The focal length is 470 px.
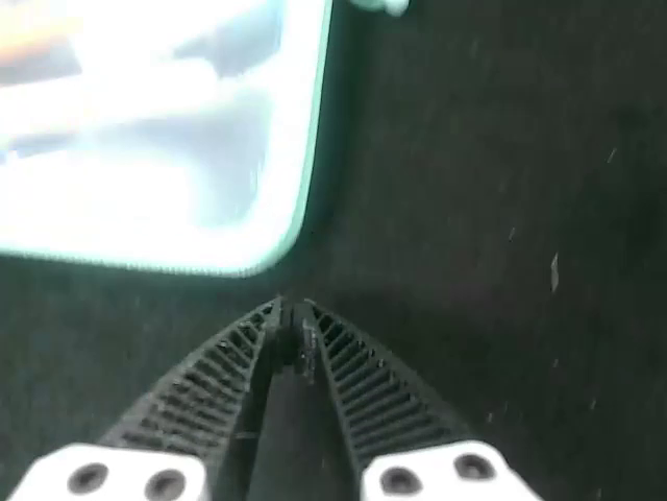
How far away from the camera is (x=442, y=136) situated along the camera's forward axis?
15.2cm

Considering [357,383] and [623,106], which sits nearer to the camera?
[357,383]

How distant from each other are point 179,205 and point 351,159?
5.7 cm

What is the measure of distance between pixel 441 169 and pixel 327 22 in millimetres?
62

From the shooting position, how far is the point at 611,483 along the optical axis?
0.146 meters

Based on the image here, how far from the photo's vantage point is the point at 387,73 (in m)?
0.155

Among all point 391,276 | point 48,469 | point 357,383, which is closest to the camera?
point 48,469

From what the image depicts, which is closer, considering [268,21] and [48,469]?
[48,469]

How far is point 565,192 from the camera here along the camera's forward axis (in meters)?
0.153

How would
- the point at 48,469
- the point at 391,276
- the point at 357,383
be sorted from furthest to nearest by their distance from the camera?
the point at 391,276
the point at 357,383
the point at 48,469

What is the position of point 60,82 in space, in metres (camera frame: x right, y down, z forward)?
(-0.088, -0.053, 0.157)

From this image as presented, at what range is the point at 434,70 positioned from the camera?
0.509 ft

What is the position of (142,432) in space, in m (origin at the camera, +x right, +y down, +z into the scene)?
(-0.032, 0.033, 0.083)

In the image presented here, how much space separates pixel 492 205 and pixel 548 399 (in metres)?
0.063

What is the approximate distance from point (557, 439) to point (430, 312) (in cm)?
5.5

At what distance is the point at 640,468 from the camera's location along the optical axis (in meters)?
0.146

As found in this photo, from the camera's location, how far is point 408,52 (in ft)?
0.512

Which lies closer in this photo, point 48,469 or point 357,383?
point 48,469

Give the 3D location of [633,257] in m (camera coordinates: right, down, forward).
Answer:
(0.098, 0.004, 0.152)

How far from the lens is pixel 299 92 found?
0.503ft

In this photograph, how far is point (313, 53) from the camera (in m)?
0.154

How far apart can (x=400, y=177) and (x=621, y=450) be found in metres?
0.109

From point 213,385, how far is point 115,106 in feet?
0.349
